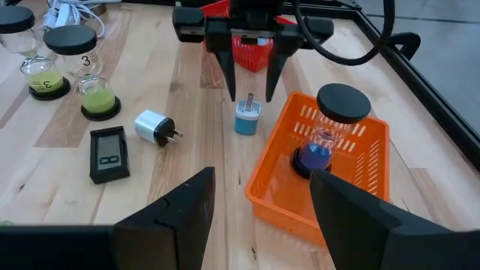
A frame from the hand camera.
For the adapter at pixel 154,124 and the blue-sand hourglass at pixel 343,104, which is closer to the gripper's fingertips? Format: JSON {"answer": "blue-sand hourglass"}
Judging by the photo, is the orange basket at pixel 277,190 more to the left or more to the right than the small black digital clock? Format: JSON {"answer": "right"}
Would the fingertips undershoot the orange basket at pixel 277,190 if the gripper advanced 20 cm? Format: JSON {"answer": false}
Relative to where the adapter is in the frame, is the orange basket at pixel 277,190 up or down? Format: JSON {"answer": "down"}
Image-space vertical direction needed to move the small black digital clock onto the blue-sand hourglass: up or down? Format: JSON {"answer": "up"}
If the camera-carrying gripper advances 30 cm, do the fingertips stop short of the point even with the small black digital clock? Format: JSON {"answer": false}
